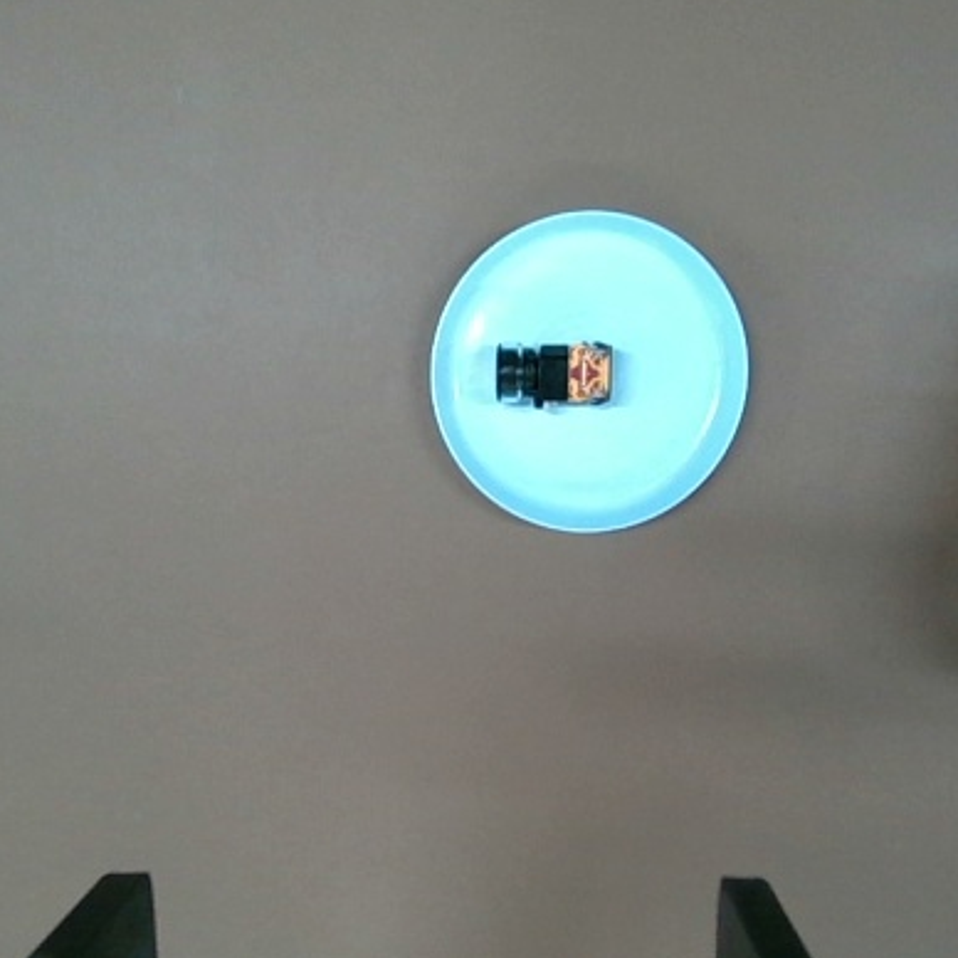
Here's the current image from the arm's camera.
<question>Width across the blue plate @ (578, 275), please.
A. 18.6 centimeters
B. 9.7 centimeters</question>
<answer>A. 18.6 centimeters</answer>
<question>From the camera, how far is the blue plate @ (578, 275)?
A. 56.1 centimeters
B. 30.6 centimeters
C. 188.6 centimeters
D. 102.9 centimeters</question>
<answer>A. 56.1 centimeters</answer>
